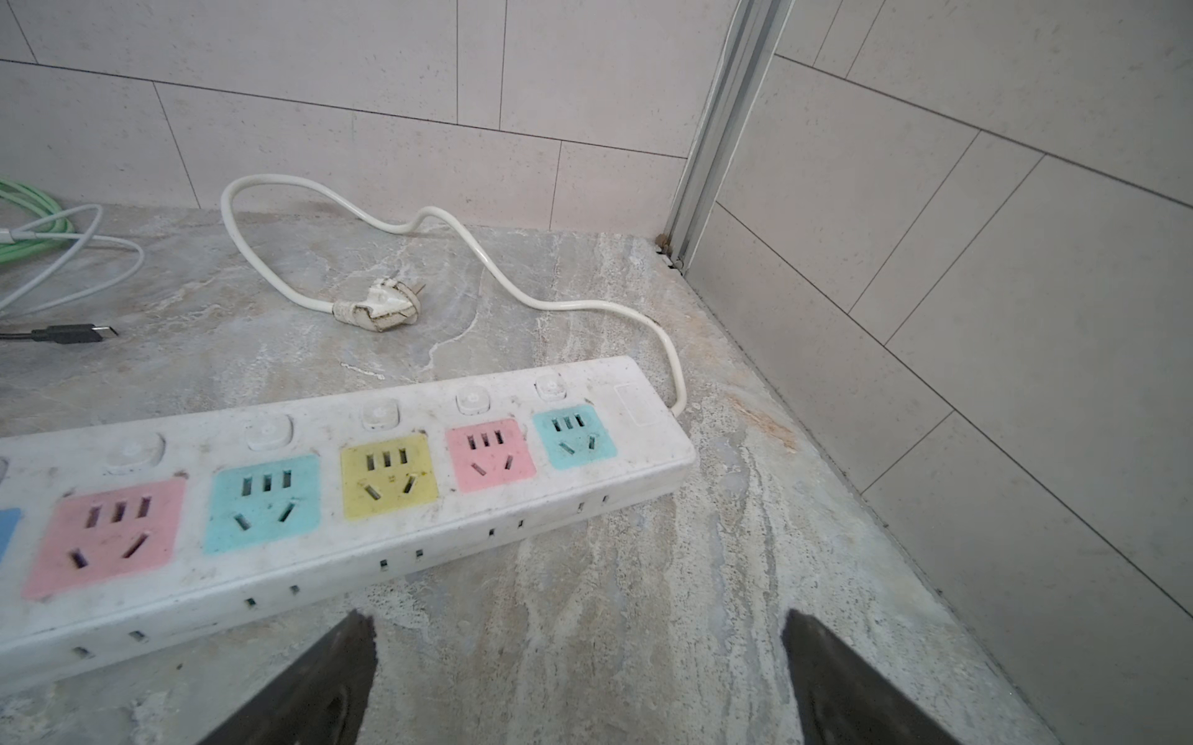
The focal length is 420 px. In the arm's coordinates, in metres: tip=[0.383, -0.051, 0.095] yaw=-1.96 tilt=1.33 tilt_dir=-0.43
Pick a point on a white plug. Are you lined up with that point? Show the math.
White plug: at (387, 308)
Going straight down, the gripper lands at: (537, 740)
Error right in the picture ≈ -0.119 m
Error up in the picture ≈ 0.202 m
Picture right, in the arm's axes = (cos(yaw), sin(yaw)) = (cos(-1.96), sin(-1.96)) = (-0.379, -0.925)
Picture up, in the arm's axes = (-sin(yaw), cos(yaw)) = (0.925, -0.379)
Move = error right × picture right + error up × picture up = -0.119 × (-0.379, -0.925) + 0.202 × (0.925, -0.379) = (0.232, 0.034) m
Goal = tip + move = (0.383, -0.051) + (0.232, 0.034) = (0.615, -0.017) m
Distance to move = √(0.232² + 0.034²) = 0.234 m
Lined up (within 0.02 m)? 0.234 ≥ 0.02, so no
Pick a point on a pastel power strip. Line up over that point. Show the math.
Pastel power strip: at (184, 526)
Going straight down, the gripper lands at: (537, 740)
Error right in the picture ≈ -0.136 m
Error up in the picture ≈ 0.045 m
Picture right, in the arm's axes = (cos(yaw), sin(yaw)) = (cos(-1.96), sin(-1.96)) = (-0.379, -0.925)
Picture up, in the arm's axes = (-sin(yaw), cos(yaw)) = (0.925, -0.379)
Move = error right × picture right + error up × picture up = -0.136 × (-0.379, -0.925) + 0.045 × (0.925, -0.379) = (0.093, 0.109) m
Goal = tip + move = (0.383, -0.051) + (0.093, 0.109) = (0.476, 0.058) m
Distance to move = √(0.093² + 0.109²) = 0.143 m
Lined up to begin with (within 0.02 m)? 0.143 ≥ 0.02, so no
